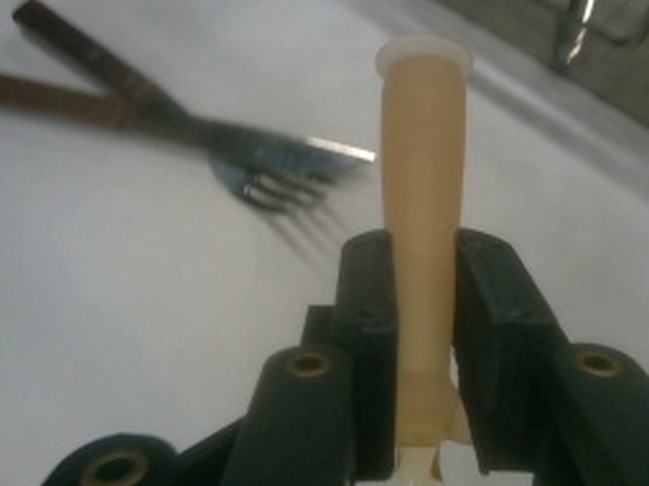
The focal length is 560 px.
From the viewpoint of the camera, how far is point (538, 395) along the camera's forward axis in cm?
7.0

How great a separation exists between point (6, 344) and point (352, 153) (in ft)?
0.475

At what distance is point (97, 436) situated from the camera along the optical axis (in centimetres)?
19.0

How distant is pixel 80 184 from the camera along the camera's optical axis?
0.236m

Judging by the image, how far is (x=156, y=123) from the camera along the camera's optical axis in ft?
0.762

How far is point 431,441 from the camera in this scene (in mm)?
84

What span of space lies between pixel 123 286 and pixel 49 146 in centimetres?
8.1

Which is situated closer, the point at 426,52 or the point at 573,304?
the point at 426,52

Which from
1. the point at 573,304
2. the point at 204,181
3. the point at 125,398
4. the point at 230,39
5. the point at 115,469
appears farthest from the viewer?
the point at 230,39

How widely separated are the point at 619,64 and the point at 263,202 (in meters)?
0.134

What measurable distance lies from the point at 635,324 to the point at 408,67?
123mm

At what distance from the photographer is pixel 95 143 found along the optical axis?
24.3 cm

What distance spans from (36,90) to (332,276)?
0.161m

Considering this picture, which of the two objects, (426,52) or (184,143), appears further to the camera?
(184,143)

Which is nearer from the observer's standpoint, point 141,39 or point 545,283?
point 545,283

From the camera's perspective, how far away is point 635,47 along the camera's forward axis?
166 mm

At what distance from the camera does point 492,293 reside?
7.5 centimetres

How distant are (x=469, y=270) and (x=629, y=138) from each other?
0.146 meters

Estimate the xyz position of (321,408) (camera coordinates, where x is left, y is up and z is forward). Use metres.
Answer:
(0.000, -0.018, 0.061)

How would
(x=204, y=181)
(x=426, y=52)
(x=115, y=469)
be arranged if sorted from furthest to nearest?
(x=204, y=181)
(x=426, y=52)
(x=115, y=469)

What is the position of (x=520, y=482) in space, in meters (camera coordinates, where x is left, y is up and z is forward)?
(-0.057, -0.069, 0.155)

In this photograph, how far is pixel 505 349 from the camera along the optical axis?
0.230 feet

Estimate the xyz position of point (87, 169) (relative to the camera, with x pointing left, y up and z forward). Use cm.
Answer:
(9.7, 3.1, 23.8)
